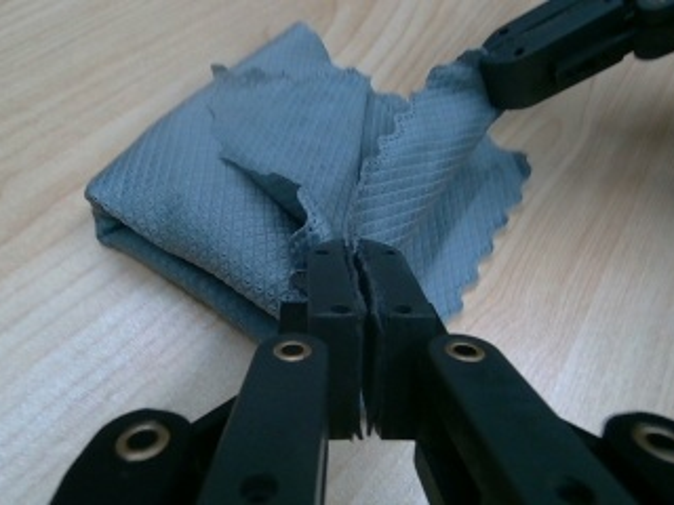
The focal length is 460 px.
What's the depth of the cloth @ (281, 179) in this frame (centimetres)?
13.2

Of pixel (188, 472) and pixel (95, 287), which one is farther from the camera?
pixel (95, 287)

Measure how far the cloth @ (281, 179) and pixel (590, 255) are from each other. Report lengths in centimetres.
12.1

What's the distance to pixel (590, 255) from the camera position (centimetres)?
17.7

